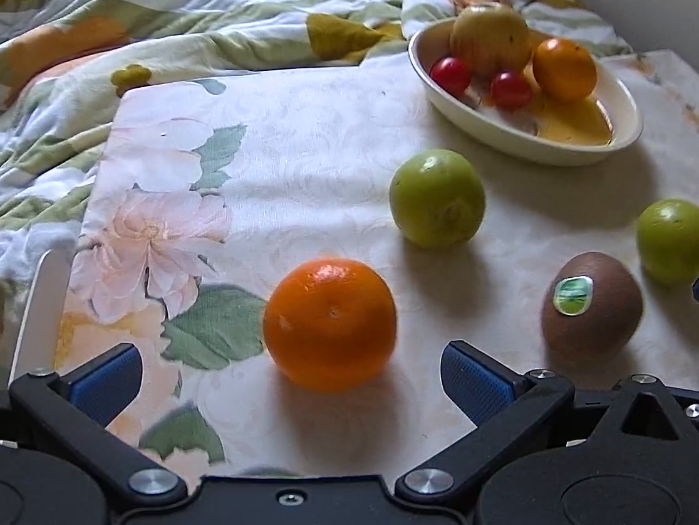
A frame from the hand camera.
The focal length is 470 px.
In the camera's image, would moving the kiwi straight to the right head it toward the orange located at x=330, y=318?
No
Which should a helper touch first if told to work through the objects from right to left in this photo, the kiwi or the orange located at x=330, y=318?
The kiwi
